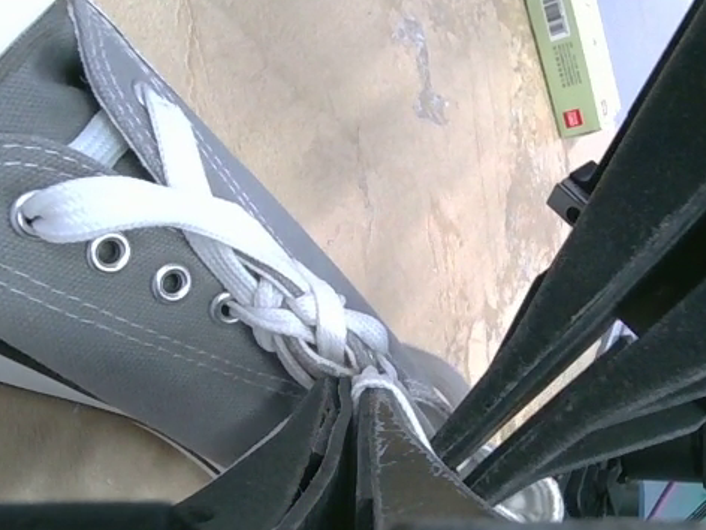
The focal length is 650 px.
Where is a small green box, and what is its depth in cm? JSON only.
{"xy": [572, 51], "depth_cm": 46.6}
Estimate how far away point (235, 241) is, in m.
0.137
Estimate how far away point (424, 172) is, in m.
0.322
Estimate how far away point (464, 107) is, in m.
0.369
